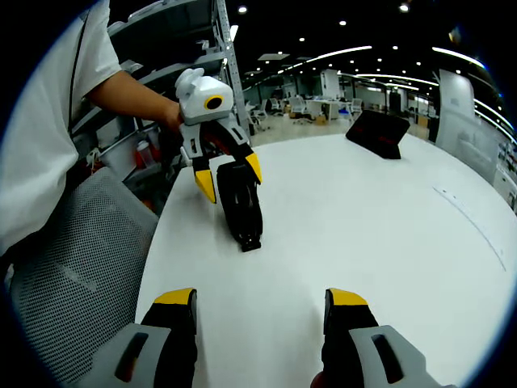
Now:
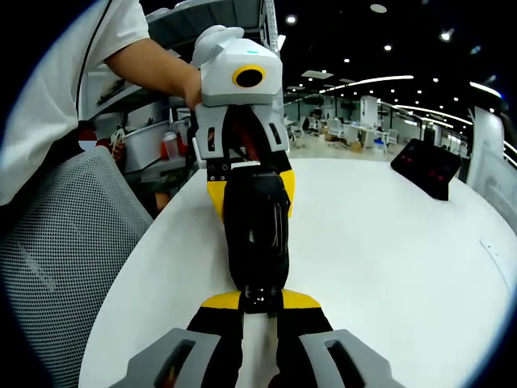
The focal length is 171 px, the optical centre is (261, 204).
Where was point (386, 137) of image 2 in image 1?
[350, 106]
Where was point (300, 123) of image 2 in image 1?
[263, 106]
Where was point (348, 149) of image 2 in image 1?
[313, 124]
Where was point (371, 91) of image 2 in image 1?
[330, 65]
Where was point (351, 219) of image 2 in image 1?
[307, 185]
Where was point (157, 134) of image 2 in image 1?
[130, 145]
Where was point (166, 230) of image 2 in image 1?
[173, 221]
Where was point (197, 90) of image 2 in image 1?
[176, 115]
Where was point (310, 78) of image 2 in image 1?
[267, 61]
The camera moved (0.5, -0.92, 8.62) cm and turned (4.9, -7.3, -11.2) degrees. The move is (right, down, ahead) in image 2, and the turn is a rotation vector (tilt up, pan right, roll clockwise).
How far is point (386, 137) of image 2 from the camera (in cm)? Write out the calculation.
Match in image 1: (350, 106)
Lens distortion: too large to triangulate
Depth ≈ 394.9 cm
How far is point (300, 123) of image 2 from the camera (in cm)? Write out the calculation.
Match in image 1: (263, 106)
Lens distortion: too large to triangulate
Depth ≈ 523.2 cm
